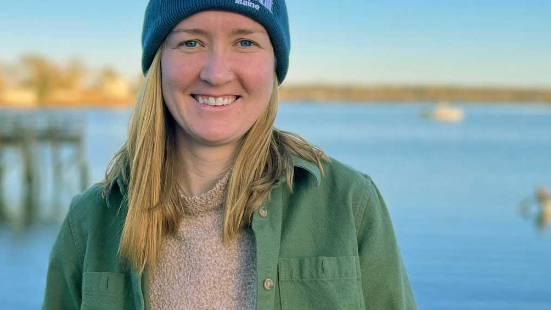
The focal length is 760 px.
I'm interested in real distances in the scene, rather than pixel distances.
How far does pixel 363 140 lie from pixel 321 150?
7757 cm

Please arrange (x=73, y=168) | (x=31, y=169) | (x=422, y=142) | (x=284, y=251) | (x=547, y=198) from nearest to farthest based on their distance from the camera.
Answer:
(x=284, y=251), (x=547, y=198), (x=31, y=169), (x=73, y=168), (x=422, y=142)

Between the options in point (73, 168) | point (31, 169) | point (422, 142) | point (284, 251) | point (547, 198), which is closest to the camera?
point (284, 251)

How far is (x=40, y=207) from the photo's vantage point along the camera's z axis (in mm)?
30247

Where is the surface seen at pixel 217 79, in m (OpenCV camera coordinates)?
(-0.13, -0.17, 1.73)

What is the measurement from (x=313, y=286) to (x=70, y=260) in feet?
2.07

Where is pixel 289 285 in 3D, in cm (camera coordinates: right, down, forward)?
(3, 30, 172)

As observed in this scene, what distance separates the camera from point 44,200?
32039 millimetres

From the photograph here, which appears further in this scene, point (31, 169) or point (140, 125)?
point (31, 169)

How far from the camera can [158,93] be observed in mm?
1856

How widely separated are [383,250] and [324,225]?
15 cm

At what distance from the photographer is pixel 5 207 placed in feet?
99.2

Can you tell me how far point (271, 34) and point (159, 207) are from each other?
19.7 inches

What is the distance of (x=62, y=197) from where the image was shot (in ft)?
108

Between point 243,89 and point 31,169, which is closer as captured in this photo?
point 243,89

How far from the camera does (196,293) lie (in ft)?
5.96

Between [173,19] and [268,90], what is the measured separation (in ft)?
0.93

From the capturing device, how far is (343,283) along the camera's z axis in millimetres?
1695

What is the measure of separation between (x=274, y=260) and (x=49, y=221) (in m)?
26.8

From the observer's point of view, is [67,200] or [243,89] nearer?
[243,89]

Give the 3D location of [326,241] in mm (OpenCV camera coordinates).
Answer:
(115, 198, 1734)

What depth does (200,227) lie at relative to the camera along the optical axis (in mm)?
1870

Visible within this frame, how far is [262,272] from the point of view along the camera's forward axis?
170 centimetres
